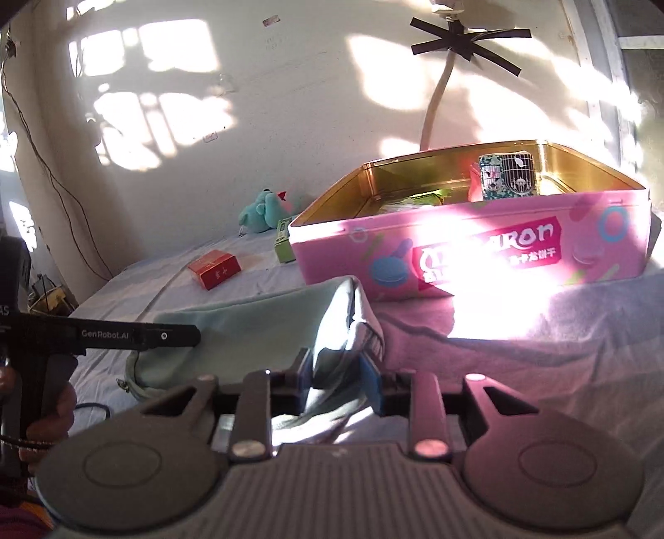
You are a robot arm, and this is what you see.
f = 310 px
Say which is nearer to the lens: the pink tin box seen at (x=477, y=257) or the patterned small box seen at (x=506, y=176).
the pink tin box
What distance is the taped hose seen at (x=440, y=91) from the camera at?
43.9 centimeters
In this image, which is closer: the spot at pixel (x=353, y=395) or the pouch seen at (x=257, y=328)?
the spot at pixel (x=353, y=395)
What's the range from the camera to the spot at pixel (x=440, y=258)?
21.1 centimeters
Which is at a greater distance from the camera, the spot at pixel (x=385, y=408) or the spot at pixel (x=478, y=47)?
the spot at pixel (x=478, y=47)
